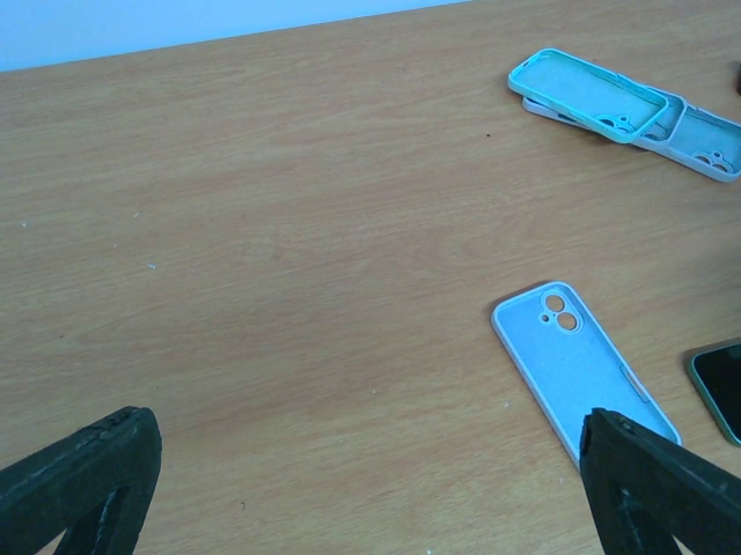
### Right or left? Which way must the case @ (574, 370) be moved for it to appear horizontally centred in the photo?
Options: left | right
left

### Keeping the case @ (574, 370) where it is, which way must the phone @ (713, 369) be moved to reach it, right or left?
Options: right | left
left

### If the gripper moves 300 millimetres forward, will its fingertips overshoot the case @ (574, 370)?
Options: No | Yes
Yes

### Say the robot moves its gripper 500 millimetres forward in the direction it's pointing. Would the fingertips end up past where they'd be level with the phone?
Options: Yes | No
Yes

